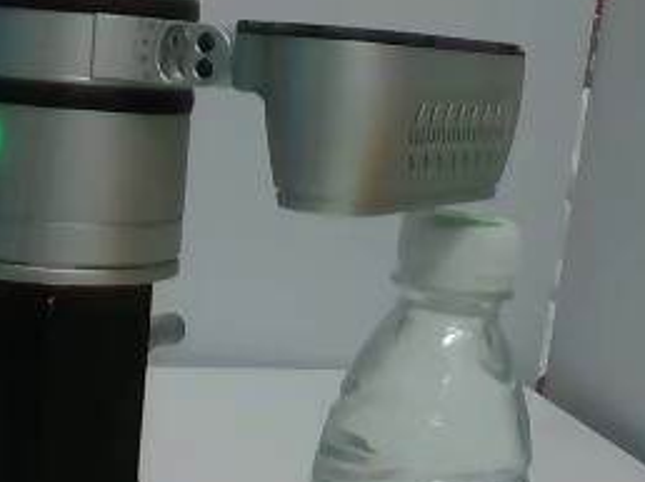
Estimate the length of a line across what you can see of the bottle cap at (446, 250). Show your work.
True size ≈ 3.1 cm
Opposite edges: (398, 246), (515, 257)
Size in pixels = √((515 − 398)² + (257 − 246)²) = 118 px
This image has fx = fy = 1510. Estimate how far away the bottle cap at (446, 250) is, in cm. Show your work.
Distance = focal length × true size / size in pixels = 1510 × 3.1 / 118 = 39.7 cm
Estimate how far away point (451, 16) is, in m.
0.887
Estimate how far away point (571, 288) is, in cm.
92.5
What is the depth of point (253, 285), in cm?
87.6
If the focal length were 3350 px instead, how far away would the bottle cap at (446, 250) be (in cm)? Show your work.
Distance = focal length × true size / size in pixels = 3350 × 3.1 / 118 = 88.0 cm
